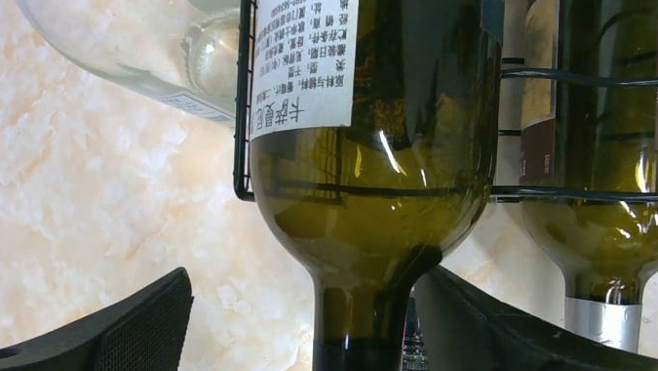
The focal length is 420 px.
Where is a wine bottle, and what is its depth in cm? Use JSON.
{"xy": [377, 66], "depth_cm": 10.0}
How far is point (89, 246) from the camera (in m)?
0.36
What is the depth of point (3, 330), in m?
0.39
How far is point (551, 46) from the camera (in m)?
0.19
